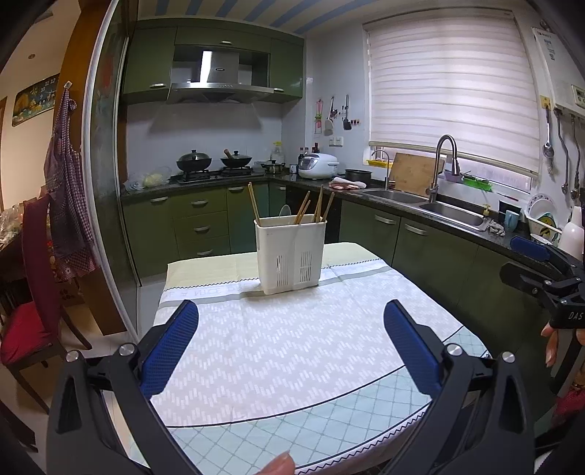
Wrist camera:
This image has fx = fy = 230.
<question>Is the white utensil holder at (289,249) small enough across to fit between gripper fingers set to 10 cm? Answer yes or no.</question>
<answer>No.</answer>
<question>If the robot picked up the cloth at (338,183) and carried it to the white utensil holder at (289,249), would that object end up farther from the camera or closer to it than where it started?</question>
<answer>Closer.</answer>
